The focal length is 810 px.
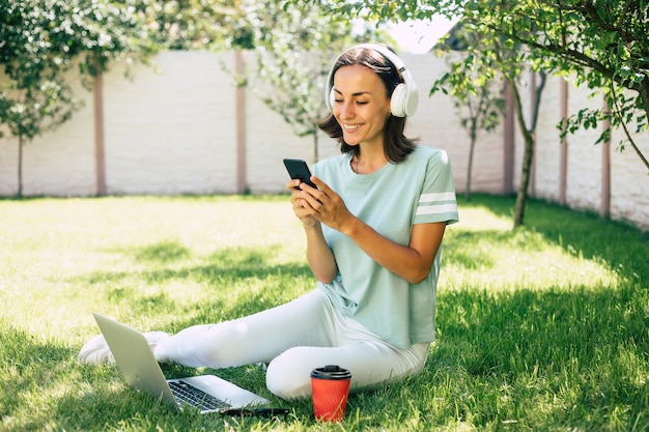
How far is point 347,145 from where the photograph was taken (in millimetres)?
2928

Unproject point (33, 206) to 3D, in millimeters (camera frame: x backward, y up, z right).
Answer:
(-9547, 110, -3426)

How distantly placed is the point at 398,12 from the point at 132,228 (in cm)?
446

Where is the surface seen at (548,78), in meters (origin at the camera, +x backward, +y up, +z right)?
(-10.27, 1.75, 2.84)

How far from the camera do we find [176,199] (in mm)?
10727

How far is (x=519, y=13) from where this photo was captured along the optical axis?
3.53m

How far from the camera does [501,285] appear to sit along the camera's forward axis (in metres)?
4.52

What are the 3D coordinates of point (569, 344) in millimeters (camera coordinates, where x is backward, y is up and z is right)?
(-3182, -505, 963)

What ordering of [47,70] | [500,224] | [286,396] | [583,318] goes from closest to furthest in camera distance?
1. [286,396]
2. [583,318]
3. [500,224]
4. [47,70]

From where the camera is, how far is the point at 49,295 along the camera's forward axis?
4422 mm

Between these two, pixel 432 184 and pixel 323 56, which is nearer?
pixel 432 184

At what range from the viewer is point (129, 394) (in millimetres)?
2666

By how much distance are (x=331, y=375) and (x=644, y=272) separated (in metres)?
2.92

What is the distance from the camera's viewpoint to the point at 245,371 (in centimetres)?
307

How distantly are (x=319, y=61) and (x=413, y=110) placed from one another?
31.5ft

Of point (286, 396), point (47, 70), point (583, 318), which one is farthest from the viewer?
point (47, 70)

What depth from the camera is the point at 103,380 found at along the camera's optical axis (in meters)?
2.85

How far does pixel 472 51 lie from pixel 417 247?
1.88 meters

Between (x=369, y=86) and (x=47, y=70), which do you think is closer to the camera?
(x=369, y=86)

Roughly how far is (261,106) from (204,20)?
4.70 metres

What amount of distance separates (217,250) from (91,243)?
3.56 feet

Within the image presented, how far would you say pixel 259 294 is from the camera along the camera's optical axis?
4.34 m

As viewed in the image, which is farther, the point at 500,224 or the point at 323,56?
the point at 323,56
